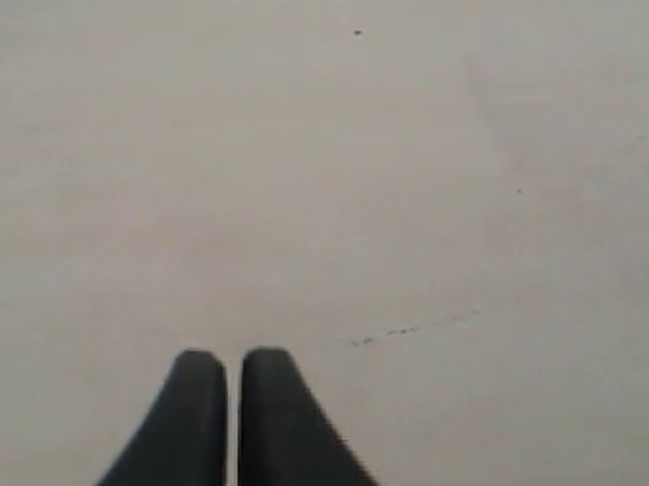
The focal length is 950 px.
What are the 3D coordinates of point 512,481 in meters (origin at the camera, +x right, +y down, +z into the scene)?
(0.059, 0.075, 0.316)

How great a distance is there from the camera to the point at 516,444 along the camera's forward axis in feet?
1.073

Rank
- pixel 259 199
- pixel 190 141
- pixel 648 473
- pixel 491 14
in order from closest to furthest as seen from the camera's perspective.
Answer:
1. pixel 648 473
2. pixel 259 199
3. pixel 190 141
4. pixel 491 14

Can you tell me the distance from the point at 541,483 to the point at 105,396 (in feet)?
0.490

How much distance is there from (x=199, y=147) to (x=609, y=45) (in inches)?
9.05

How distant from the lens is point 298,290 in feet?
1.250

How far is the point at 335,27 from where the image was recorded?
54.3cm

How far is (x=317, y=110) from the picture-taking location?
1.567 feet

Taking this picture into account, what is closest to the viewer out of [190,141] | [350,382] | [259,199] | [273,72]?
[350,382]

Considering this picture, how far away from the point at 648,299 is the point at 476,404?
0.282 ft

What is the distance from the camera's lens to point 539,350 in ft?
1.172

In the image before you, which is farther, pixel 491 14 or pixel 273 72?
pixel 491 14

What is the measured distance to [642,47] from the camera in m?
0.518

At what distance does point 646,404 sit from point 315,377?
0.111 metres

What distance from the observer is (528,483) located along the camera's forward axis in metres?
0.316

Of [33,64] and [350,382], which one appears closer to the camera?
[350,382]

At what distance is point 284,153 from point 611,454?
7.90 inches

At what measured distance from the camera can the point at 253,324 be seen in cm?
36.7

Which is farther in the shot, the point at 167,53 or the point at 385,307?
the point at 167,53

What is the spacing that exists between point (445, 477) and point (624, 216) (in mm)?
155

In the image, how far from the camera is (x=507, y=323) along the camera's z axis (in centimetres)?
36.8

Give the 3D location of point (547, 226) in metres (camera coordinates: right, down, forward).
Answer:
(0.093, -0.007, 0.410)

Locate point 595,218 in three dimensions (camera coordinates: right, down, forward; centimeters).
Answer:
(11.3, -1.1, 41.2)
